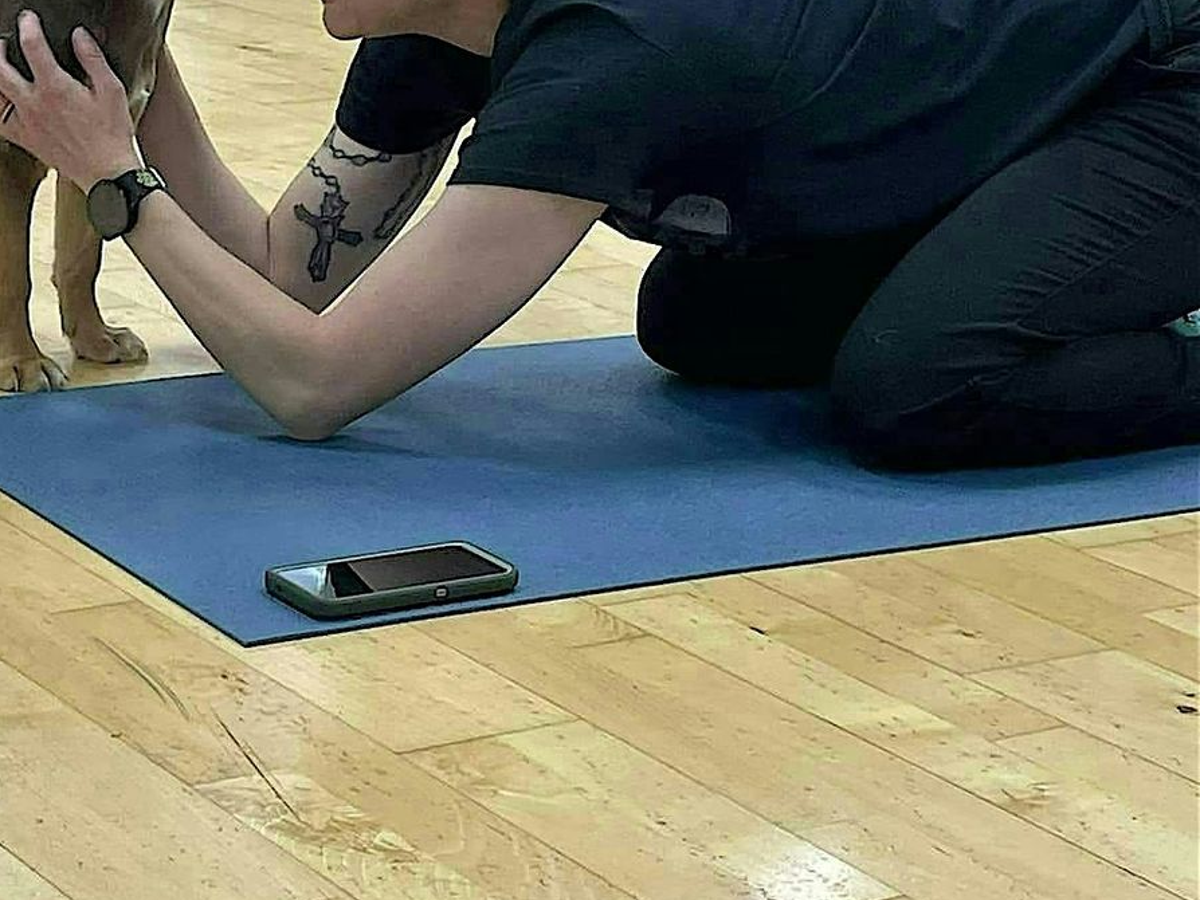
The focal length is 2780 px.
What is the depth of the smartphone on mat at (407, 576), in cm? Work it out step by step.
Opposite edges: (271, 598), (511, 564)
Real size: about 20.4 cm
Apparent size = sqrt((511 - 271)^2 + (598 - 564)^2) = 242 px
Distance = focal length * real size / apparent size = 2780 * 20.4 / 242 = 234.3 cm
